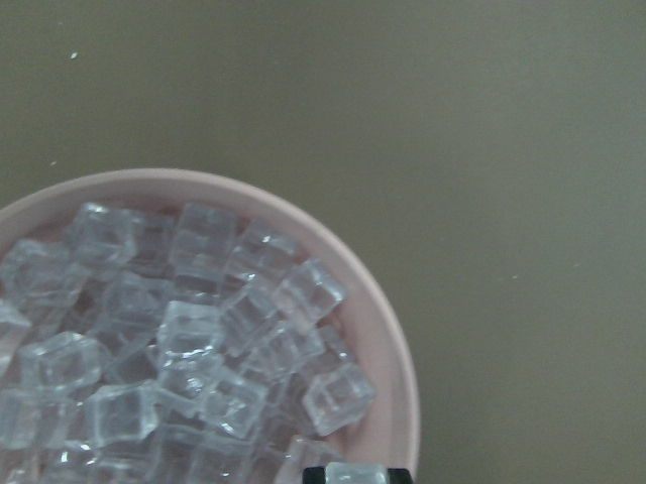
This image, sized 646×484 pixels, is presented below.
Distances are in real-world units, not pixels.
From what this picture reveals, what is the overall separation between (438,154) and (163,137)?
0.187 metres

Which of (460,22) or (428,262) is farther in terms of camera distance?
(460,22)

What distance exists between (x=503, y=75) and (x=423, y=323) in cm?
18.8

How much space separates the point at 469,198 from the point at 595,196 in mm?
94

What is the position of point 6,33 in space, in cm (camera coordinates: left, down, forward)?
(20.7, -13.8, 30.5)

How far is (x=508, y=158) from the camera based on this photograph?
1.093ft

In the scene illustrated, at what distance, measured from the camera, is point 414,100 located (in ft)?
1.088

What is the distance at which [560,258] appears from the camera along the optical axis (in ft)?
1.091

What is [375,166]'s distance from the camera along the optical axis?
322 mm

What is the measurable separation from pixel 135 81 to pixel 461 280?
0.257 m

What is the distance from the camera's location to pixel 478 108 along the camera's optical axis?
335mm

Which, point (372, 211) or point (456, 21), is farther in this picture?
point (456, 21)

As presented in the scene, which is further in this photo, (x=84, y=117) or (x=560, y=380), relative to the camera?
(x=560, y=380)

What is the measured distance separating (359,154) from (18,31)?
238mm

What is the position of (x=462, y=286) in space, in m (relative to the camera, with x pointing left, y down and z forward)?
(-0.095, 0.029, 0.319)

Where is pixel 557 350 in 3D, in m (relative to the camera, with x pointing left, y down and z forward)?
(-0.164, 0.074, 0.329)

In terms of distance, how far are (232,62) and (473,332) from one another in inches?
9.71

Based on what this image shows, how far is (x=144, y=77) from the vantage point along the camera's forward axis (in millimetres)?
314

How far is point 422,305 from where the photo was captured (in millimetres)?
309

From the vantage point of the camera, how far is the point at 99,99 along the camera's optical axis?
0.307 m

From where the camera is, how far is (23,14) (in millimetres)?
307
